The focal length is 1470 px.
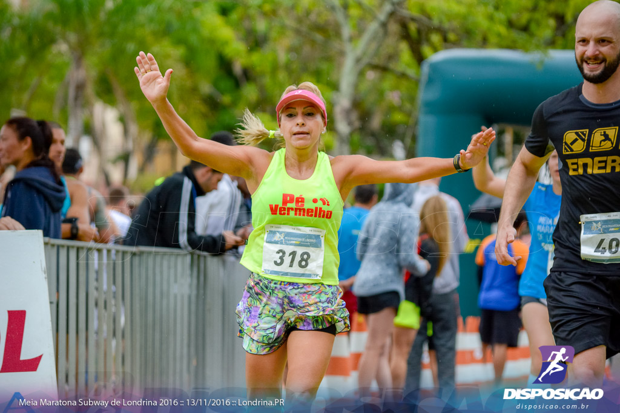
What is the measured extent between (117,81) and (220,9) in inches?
125

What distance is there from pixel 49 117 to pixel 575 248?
2121 centimetres

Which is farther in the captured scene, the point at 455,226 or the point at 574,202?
the point at 455,226

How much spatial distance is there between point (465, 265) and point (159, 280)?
752 centimetres

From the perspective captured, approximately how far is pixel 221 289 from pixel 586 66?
4634 millimetres

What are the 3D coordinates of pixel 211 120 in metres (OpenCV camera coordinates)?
(-2.42, -2.11, 36.22)

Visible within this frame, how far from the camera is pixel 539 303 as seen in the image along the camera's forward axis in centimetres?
985

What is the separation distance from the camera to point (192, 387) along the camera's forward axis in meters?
10.9

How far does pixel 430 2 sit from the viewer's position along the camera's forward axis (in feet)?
71.8

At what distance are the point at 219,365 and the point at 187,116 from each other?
7.59 meters

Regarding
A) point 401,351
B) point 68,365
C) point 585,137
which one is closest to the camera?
point 585,137

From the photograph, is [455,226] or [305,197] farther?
[455,226]

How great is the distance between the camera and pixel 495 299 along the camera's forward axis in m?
13.2

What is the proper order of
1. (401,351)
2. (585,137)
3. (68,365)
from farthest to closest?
(401,351)
(68,365)
(585,137)

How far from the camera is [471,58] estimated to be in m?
16.6

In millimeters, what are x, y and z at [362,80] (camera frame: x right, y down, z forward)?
(1111, -2654, 30906)

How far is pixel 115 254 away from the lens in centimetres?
1000

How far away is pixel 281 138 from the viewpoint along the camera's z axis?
8453mm

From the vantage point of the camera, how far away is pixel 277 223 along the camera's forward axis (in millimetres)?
7516

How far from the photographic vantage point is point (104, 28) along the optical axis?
75.3 feet

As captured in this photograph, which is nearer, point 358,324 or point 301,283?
point 301,283

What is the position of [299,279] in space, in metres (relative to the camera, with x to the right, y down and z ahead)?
(-0.05, 0.37, 7.43)

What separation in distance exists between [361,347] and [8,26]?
5.42 meters
